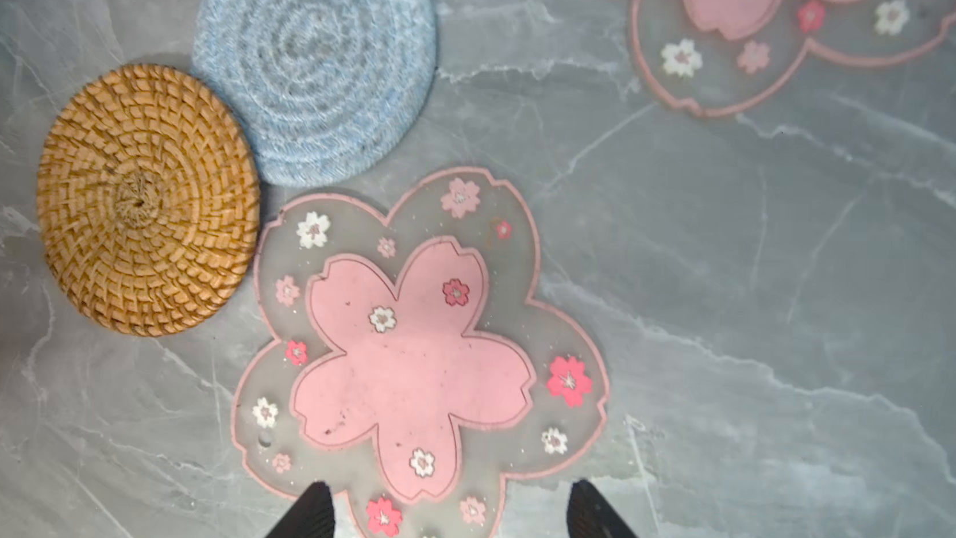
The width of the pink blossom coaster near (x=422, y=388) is 15.1 cm.
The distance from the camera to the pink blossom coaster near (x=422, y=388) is 15.9 cm.
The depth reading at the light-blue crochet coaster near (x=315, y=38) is 15.9 cm.
